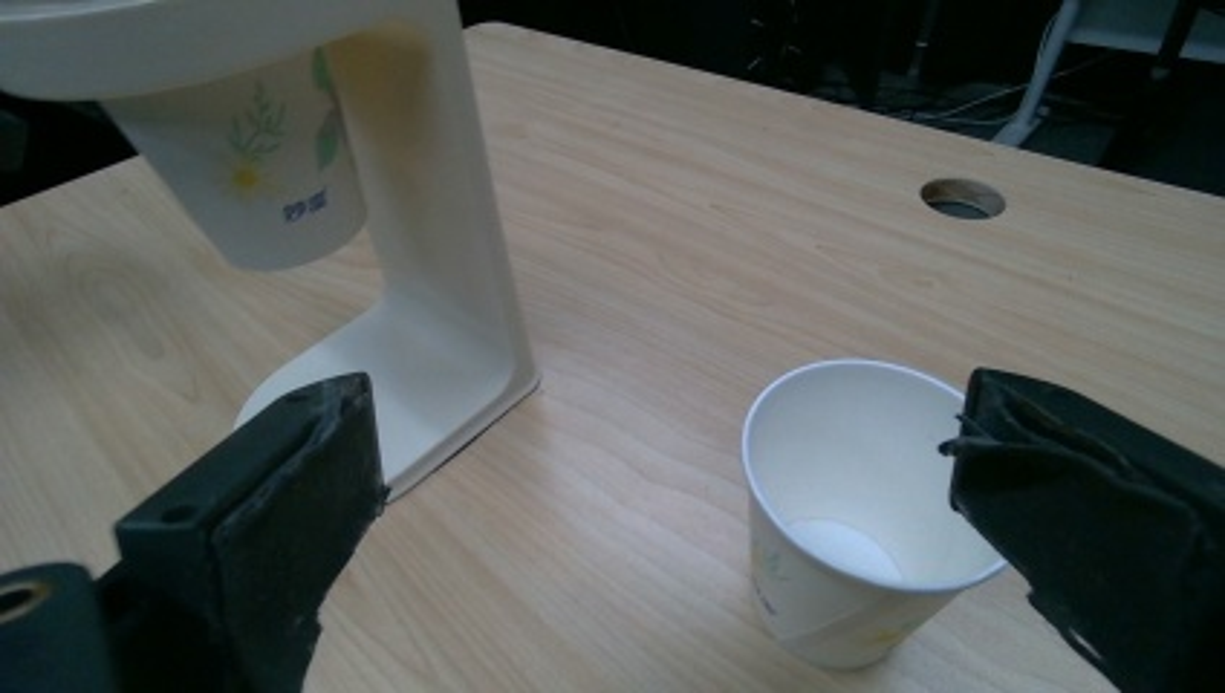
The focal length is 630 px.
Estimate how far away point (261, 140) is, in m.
0.181
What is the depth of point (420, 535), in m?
0.249
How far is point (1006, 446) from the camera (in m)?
0.078
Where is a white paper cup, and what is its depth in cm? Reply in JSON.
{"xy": [868, 463], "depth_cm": 22.0}
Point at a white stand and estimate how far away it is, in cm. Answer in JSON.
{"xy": [446, 218], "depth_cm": 24.7}
